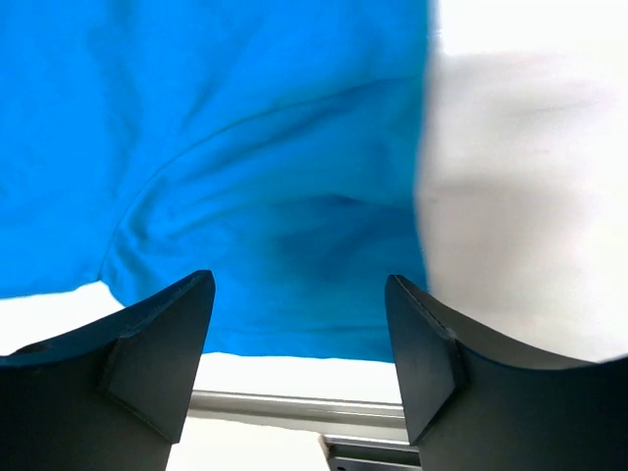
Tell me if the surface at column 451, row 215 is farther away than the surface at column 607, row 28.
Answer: yes
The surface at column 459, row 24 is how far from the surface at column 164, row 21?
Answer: 10.4 cm
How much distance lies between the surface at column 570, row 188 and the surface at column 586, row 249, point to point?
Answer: 2.9 cm
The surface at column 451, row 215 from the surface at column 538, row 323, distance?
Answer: 7.0 cm
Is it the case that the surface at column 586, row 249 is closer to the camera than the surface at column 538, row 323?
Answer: yes
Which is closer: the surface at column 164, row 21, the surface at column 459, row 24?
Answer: the surface at column 459, row 24
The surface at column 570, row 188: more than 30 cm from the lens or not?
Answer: no
